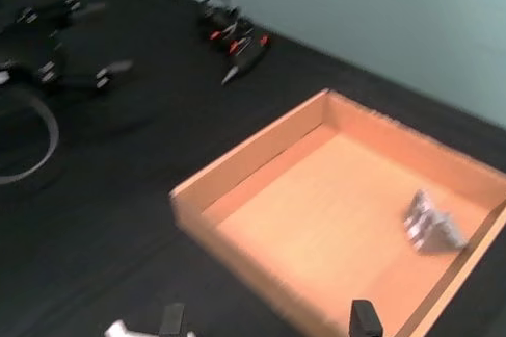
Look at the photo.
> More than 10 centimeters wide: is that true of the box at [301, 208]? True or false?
true
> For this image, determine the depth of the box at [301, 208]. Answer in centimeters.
Roughly 36.0 centimeters from the viewpoint.
